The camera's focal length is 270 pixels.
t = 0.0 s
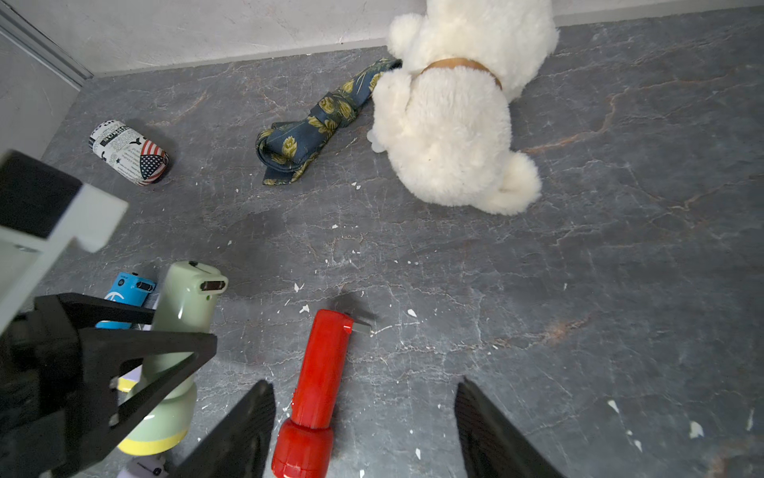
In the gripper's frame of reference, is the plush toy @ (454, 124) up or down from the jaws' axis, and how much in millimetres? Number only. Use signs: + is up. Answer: 71
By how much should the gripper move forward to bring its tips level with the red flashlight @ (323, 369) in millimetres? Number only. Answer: 93
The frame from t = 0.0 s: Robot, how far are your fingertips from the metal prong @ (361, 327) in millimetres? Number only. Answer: 149
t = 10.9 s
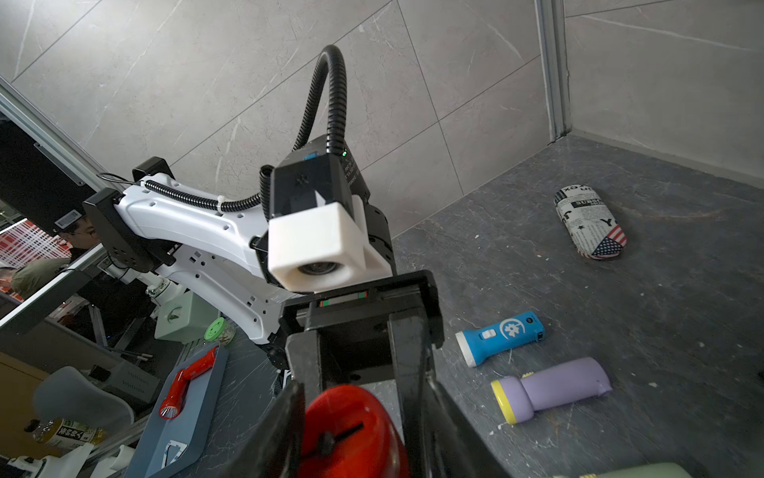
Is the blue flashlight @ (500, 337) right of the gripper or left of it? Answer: right
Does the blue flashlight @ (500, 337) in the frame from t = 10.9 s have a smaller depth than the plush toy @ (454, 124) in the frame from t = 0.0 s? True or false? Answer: false
